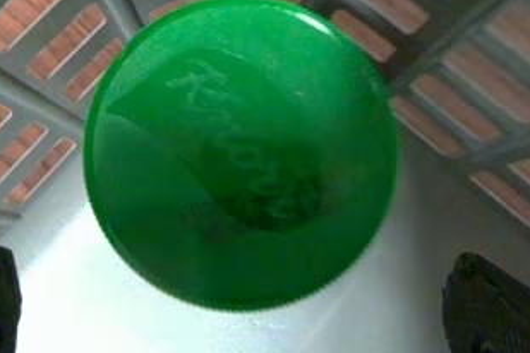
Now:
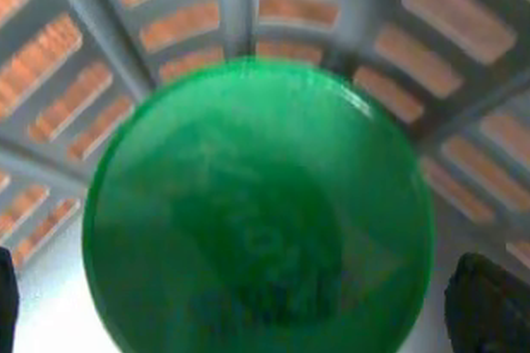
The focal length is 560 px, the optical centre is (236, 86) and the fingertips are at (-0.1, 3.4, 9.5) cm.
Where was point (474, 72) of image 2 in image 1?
[438, 7]
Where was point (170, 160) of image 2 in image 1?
[160, 87]
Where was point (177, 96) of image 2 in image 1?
[166, 29]
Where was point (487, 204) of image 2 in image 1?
[454, 138]
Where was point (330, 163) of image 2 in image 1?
[307, 91]
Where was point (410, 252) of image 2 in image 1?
[375, 162]
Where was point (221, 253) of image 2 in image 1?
[208, 169]
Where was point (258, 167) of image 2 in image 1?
[241, 92]
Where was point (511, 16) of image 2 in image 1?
out of view
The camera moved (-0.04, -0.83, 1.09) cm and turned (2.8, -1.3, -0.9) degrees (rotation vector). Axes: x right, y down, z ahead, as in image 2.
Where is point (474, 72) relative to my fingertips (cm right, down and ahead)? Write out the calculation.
Match in image 1: (438, 7)
Lens distortion: small
Corrected for the turn = (438, 7) rotated by (-2.8, 1.3, 0.9) degrees = (452, 37)
Parallax in y = 37 - 72 = -35 px
Pixels from centre = 37 - 86 = -49 px
Depth = (focal length * move down - pixels from centre * move ahead) / parallax = (560 * (-0.83) - (-49) * 1.09) / (-35) = (-464.8 - (-53.41)) / (-35) = -411.39 / (-35) = 11.8 cm
Right of the camera = (x - centre x) * depth / focal length = (474 - 236) * 11.8 / 560 = 5.0 cm
Down from the camera = (y - centre y) * depth / focal length = (72 - 86) * 11.8 / 560 = -0.3 cm
From the fingertips = (right, down, depth) - fingertips = (5.0, -0.3, 11.8) - (-0.1, 3.4, 9.5) = (5.1, -3.7, 2.3) cm
Is that point where the fingertips would close? no
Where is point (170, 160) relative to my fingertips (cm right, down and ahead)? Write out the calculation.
Match in image 1: (160, 87)
Lens distortion: small
Corrected for the turn = (160, 87) rotated by (-2.8, 1.3, 0.9) degrees = (173, 113)
Parallax in y = 113 - 160 = -47 px
Pixels from centre = 113 - 86 = 27 px
Depth = (focal length * move down - pixels from centre * move ahead) / parallax = (560 * (-0.83) - 27 * 1.09) / (-47) = (-464.8 - 29.43) / (-47) = -494.23 / (-47) = 10.5 cm
Right of the camera = (x - centre x) * depth / focal length = (170 - 236) * 10.5 / 560 = -1.2 cm
Down from the camera = (y - centre y) * depth / focal length = (160 - 86) * 10.5 / 560 = 1.4 cm
From the fingertips = (right, down, depth) - fingertips = (-1.2, 1.4, 10.5) - (-0.1, 3.4, 9.5) = (-1.1, -2.0, 1.0) cm
Is that point where the fingertips would close? no
